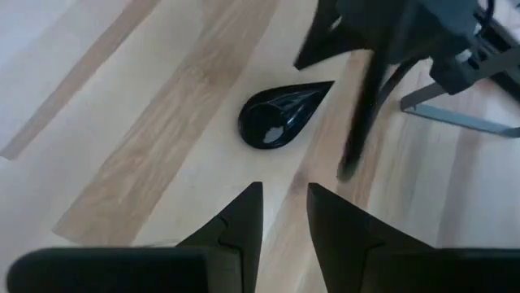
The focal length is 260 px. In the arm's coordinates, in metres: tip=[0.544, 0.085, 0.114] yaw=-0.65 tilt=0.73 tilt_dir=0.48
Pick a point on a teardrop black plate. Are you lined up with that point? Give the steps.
Teardrop black plate: pixel (277, 112)
Where the gripper would land if lowered straight down: (223, 210)
Error right in the image ≈ 0.037 m
Error up in the image ≈ 0.080 m
Image right, in the arm's axes = (cos(yaw), sin(yaw)) = (cos(-0.65), sin(-0.65)) = (0.796, -0.605)
Image up, in the arm's axes = (-sin(yaw), cos(yaw)) = (0.605, 0.796)
Move = error right * image right + error up * image up = 0.037 * (0.796, -0.605) + 0.080 * (0.605, 0.796) = (0.078, 0.041) m
Target = tip + move = (0.544, 0.085) + (0.078, 0.041) = (0.622, 0.126) m
Length of the move = sqrt(0.078^2 + 0.041^2) = 0.088 m
Lined up (within 0.02 m)? 0.088 >= 0.02, so no
